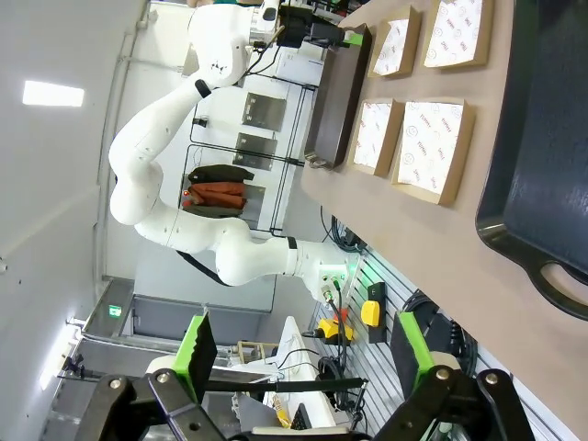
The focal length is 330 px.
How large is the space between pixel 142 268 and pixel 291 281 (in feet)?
7.201

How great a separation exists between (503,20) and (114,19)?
4189mm

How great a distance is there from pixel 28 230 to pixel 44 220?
0.295 m

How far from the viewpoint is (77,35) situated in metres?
2.328

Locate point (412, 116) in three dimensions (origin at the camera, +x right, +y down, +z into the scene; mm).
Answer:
(184, -175, 480)

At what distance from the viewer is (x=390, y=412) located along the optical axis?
2.207ft

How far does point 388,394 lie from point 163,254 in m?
4.264

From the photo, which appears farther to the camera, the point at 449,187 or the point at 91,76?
the point at 91,76

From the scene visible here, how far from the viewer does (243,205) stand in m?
4.506

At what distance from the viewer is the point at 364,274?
911mm

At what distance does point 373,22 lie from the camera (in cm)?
71.0

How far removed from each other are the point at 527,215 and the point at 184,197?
4288mm

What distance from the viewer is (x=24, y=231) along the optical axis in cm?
218.3

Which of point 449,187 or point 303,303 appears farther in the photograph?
point 303,303

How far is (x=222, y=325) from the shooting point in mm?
4719

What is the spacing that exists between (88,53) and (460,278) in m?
3.811

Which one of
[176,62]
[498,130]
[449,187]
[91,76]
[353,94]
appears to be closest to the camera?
[498,130]

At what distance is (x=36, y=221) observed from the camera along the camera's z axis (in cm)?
238.2

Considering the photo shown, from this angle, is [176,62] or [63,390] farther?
[176,62]

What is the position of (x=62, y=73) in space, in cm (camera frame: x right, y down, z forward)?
(-215.0, -143.4, 231.3)

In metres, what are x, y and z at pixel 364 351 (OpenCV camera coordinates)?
(0.184, 0.329, 0.834)

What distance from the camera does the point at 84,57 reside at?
2.629 metres

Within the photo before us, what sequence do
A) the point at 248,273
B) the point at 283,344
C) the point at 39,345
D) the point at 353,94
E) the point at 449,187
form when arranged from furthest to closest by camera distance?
the point at 39,345
the point at 283,344
the point at 248,273
the point at 353,94
the point at 449,187
